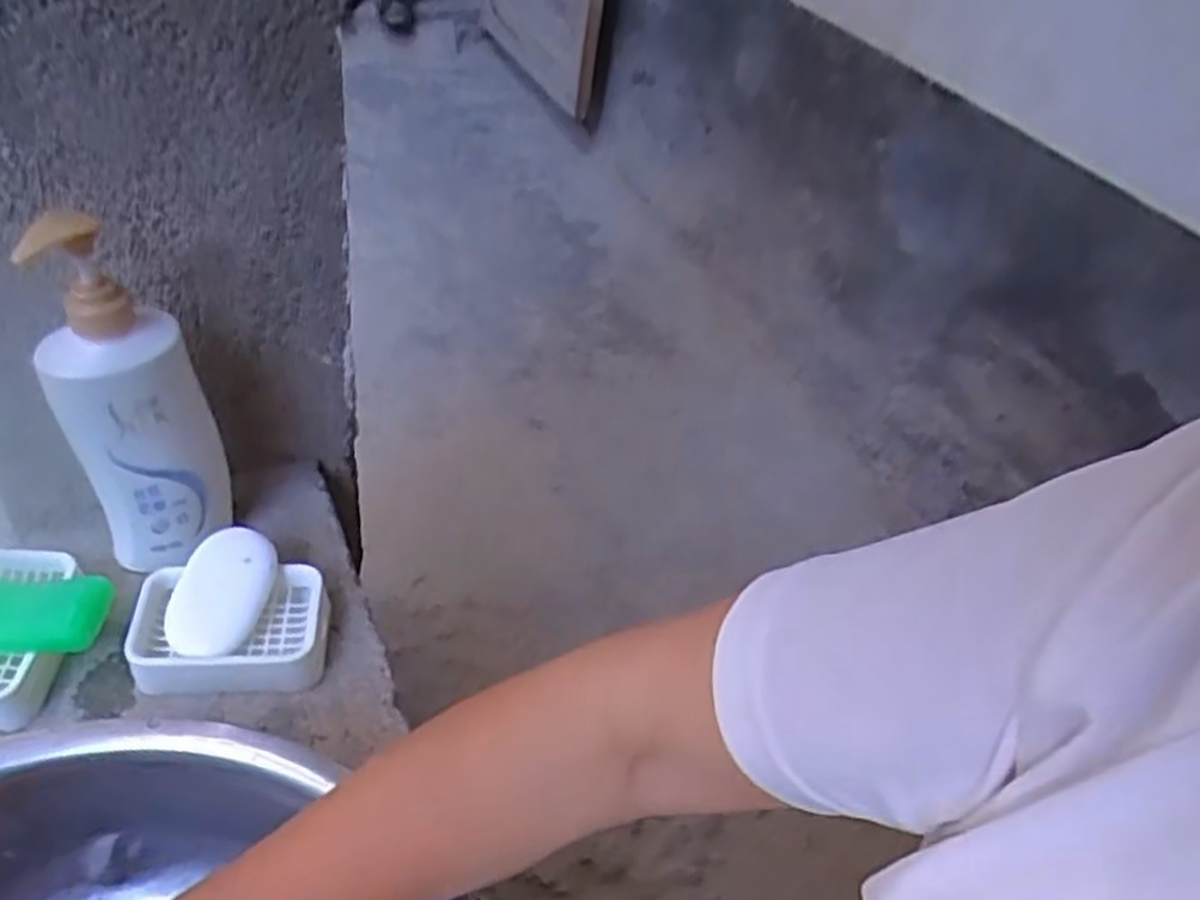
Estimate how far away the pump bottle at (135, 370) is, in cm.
56.2
